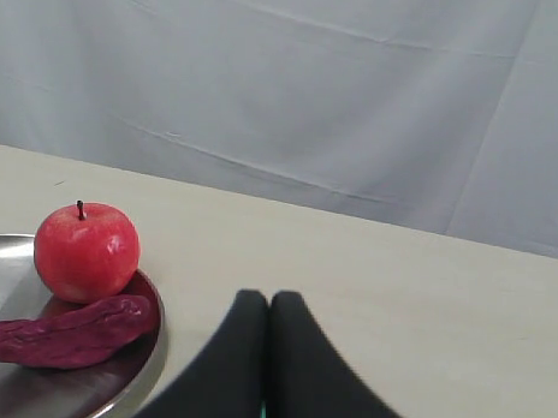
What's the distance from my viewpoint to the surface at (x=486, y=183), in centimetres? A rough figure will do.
101 cm
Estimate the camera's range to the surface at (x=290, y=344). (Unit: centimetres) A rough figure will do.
9 cm
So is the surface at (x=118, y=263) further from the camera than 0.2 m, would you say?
Yep
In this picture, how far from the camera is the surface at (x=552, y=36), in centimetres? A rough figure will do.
90 cm
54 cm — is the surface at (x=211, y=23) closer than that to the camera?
Nope
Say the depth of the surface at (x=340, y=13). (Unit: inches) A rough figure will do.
37 in
